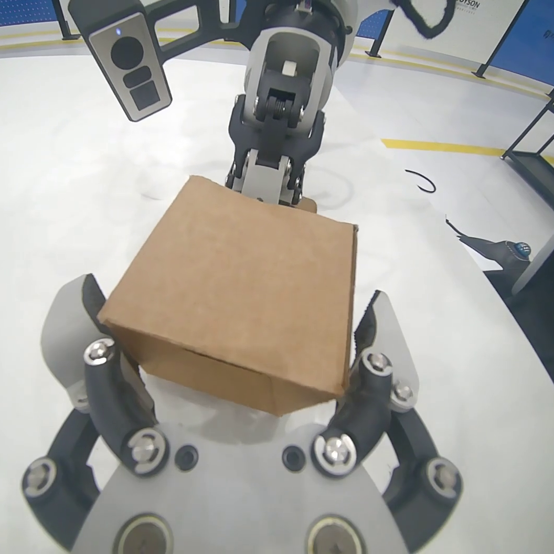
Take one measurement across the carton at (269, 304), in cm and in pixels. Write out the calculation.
Physical span ≈ 8.1 cm
Endpoints: (132, 261), (351, 330)
Span in the image = sqrt((351 - 132)^2 + (330 - 261)^2) = 230 px
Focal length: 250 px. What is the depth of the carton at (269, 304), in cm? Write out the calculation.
Distance from the camera = focal length * physical span / span in the image = 250 * 8.1 / 230 = 8.8 cm
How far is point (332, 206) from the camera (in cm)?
24.7
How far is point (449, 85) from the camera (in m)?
2.333
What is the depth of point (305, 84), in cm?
11.6
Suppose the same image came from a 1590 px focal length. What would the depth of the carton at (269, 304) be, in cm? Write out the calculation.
Distance from the camera = focal length * physical span / span in the image = 1590 * 8.1 / 230 = 56.0 cm
